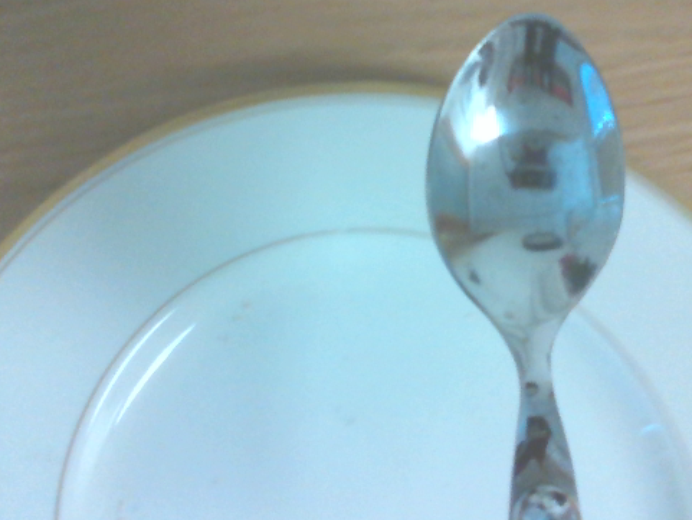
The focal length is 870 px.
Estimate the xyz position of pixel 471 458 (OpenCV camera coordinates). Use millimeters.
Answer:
(34, 53, 237)

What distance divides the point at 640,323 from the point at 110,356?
0.142 meters

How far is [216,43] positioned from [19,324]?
9.4 cm

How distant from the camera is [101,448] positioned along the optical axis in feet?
0.772

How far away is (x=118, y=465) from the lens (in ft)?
0.776

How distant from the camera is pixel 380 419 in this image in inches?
9.36

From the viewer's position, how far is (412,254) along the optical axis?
0.789ft

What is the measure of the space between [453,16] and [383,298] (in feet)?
0.279

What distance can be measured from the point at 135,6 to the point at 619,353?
16.7 cm

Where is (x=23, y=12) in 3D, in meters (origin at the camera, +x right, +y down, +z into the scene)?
(-0.092, -0.071, 0.251)

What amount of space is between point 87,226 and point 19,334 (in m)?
0.032

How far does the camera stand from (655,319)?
0.235 m

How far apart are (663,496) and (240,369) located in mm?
118

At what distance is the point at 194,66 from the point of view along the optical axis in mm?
250

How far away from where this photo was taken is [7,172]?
24.7 cm

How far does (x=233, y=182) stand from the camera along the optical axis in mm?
230

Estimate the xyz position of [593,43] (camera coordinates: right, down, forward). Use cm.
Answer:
(7.2, -6.3, 25.1)

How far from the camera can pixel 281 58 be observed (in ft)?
0.820
